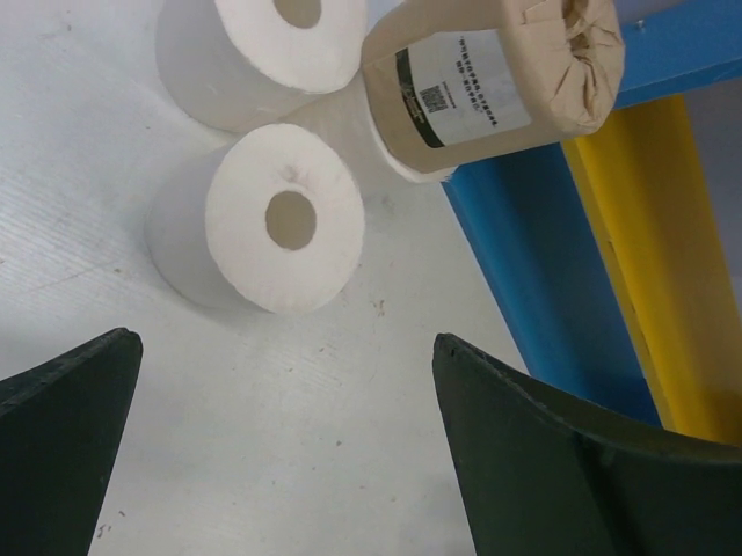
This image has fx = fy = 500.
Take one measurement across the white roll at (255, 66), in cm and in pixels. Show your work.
Physical size: about 13.6 cm
Opposite edges: (158, 66), (358, 66)
Apparent size = 358 - 158 = 200 px
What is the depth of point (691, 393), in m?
0.514
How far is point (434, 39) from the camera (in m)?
0.266
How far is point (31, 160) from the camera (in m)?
0.311
